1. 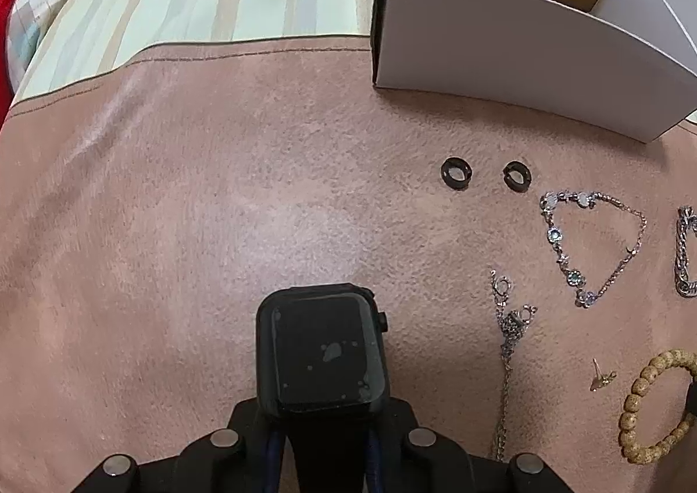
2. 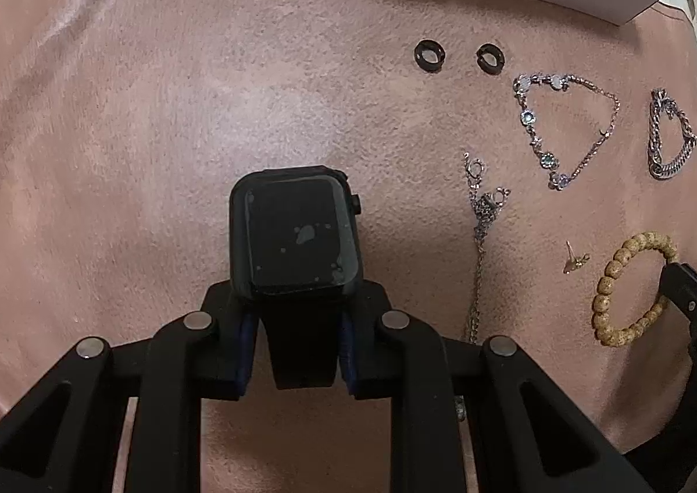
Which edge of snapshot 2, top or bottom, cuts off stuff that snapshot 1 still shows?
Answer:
top
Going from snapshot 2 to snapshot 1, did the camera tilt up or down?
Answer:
up
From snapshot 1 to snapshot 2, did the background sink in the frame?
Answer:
no
